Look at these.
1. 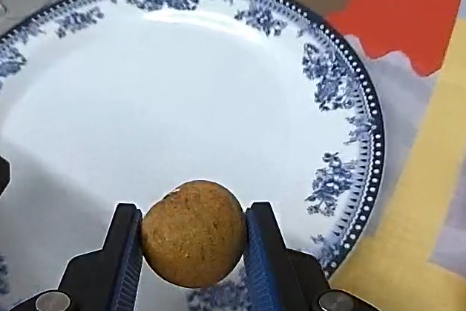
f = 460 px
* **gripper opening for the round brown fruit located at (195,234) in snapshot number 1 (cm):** 2.9
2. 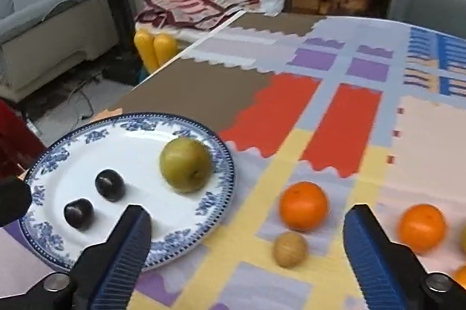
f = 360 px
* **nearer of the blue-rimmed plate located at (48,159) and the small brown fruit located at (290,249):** small brown fruit
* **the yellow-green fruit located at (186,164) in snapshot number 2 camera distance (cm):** 30.9
